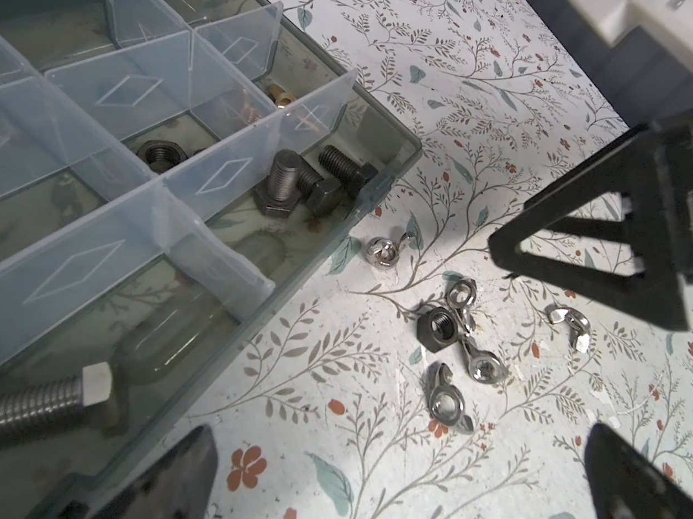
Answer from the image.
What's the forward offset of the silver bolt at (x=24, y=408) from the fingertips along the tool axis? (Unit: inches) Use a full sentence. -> Measured along the approach axis, the fingertips are short of the silver bolt at (x=24, y=408) by 1 inch.
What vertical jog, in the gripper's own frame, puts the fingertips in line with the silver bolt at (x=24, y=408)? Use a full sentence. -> For the arm to point straight at the silver bolt at (x=24, y=408), its up/down shift in gripper coordinates is 2.2 cm down.
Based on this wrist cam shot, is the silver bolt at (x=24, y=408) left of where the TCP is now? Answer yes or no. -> Yes.
